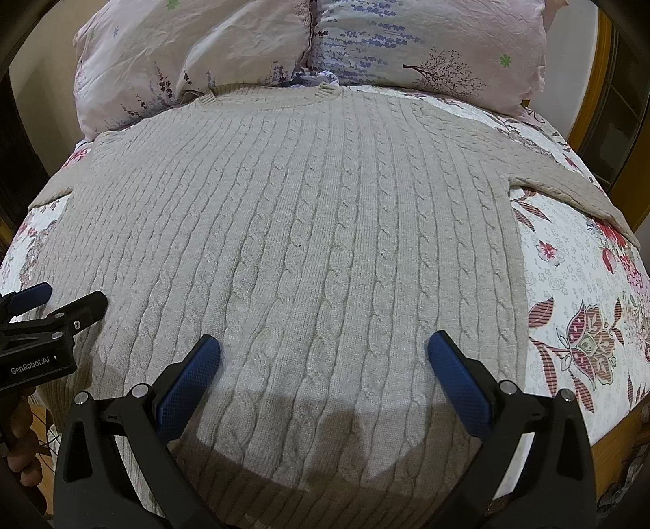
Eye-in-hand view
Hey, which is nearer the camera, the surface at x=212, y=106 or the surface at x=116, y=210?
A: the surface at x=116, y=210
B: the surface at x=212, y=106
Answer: A: the surface at x=116, y=210
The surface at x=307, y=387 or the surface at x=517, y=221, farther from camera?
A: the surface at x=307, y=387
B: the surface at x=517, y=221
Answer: B: the surface at x=517, y=221
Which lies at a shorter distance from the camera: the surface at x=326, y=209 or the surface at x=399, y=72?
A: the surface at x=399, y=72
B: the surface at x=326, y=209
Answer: B: the surface at x=326, y=209
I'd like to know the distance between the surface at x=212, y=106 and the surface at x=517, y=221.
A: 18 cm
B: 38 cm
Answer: B: 38 cm
